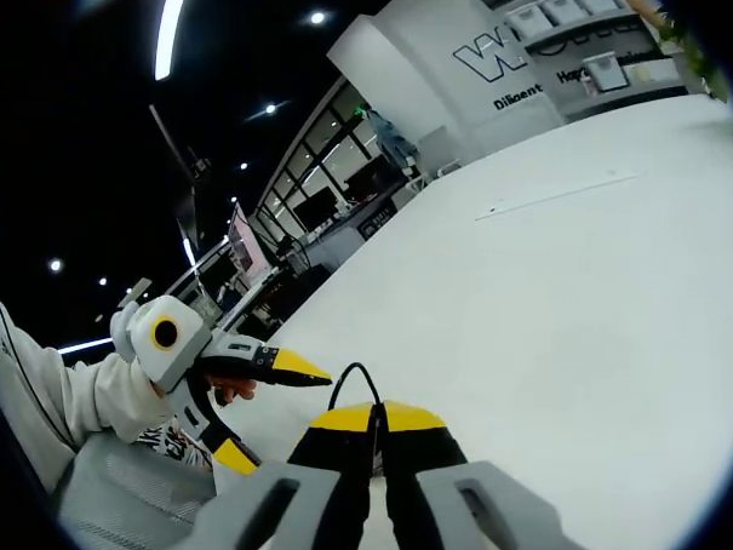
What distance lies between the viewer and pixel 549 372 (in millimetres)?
124

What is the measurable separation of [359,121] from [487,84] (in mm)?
2069

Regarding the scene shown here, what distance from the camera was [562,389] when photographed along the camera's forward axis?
0.107 metres

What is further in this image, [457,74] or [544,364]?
[457,74]

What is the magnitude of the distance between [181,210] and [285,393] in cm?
75.1

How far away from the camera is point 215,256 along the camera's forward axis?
4.899 metres

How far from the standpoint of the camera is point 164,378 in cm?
14.9

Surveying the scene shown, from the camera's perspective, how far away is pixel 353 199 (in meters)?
2.880

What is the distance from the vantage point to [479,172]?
683 mm

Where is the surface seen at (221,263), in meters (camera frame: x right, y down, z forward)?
(-2.190, -0.185, 3.425)

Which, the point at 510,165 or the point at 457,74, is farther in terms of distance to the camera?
the point at 457,74

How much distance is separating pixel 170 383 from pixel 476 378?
0.810 ft

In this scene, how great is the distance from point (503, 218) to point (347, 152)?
3919 millimetres

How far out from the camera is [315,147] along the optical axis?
3.985 meters

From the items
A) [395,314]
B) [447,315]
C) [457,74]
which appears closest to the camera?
[447,315]

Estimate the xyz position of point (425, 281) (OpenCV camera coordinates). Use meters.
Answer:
(0.081, 0.009, 0.342)

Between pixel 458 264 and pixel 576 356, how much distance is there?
0.709 ft

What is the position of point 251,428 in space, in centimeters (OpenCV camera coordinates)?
(-16.6, 21.7, 29.2)

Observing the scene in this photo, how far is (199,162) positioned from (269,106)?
304.0cm

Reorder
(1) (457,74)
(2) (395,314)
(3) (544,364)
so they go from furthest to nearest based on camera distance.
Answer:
(1) (457,74)
(2) (395,314)
(3) (544,364)

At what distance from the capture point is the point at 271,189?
5147 millimetres

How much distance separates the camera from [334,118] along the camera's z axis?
3416 millimetres

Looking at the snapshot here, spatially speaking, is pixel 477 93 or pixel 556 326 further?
pixel 477 93
